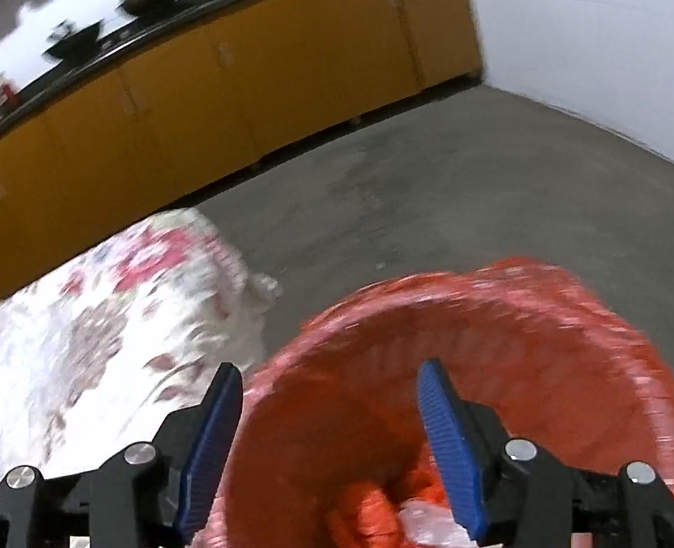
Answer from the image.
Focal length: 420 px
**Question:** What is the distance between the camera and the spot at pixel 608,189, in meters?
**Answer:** 1.060m

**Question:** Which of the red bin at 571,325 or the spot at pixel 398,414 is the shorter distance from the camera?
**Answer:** The red bin at 571,325

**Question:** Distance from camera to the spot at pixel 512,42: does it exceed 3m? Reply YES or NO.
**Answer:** NO

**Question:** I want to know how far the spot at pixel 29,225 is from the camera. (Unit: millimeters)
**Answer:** 1501mm

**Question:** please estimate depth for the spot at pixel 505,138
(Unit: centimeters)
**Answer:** 143.5cm

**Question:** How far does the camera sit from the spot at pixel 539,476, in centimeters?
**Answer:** 6.8cm

